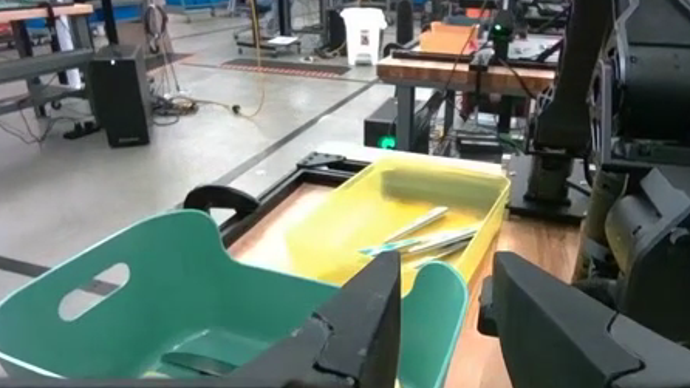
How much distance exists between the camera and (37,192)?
2.76m

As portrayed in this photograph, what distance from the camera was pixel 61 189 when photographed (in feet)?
9.16

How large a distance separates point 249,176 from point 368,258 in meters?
2.43

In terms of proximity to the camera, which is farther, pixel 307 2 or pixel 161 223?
pixel 307 2

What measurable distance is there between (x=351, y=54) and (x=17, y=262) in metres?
3.62

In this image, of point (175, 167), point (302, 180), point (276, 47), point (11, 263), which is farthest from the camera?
point (276, 47)

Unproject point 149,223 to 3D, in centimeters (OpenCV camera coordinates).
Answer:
(-15.5, 2.3, 42.3)

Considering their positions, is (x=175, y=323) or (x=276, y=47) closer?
(x=175, y=323)

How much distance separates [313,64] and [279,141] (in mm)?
2194

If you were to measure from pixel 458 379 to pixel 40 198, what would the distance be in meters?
2.79

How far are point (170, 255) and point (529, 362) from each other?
1.311 feet

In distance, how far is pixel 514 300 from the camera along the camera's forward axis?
0.09 meters

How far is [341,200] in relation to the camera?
0.62 meters

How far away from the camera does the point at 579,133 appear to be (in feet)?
1.95

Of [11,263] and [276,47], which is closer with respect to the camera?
[11,263]

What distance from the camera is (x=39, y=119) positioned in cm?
383.9

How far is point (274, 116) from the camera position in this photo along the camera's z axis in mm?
3862

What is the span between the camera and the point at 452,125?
8.766 ft

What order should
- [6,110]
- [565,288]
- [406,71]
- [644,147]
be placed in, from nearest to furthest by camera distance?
1. [565,288]
2. [644,147]
3. [406,71]
4. [6,110]

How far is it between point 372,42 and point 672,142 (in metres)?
4.89

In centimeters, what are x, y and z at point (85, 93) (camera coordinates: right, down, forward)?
(-181.4, -71.3, 376.6)

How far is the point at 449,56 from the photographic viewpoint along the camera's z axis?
5.710ft

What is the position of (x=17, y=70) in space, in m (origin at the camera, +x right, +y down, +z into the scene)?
(-1.963, -0.752, 3.267)
